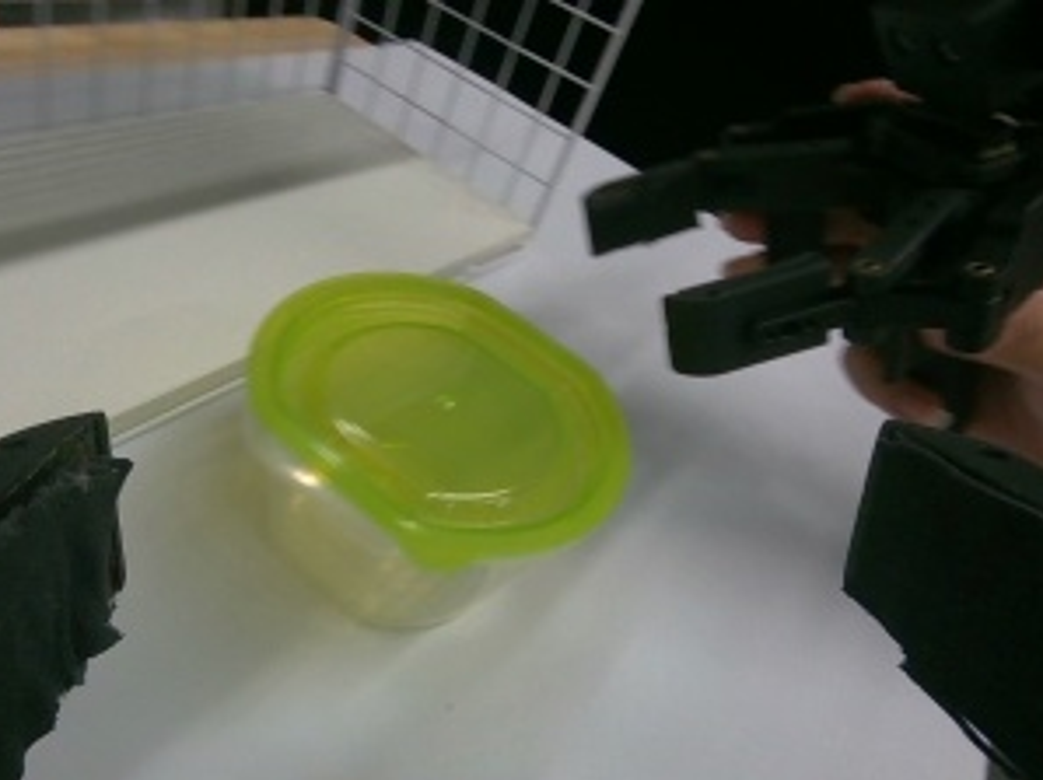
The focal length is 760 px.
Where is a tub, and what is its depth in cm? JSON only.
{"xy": [432, 435], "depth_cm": 19.8}
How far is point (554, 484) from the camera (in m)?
0.197
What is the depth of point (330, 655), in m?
0.208
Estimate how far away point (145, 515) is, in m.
0.222
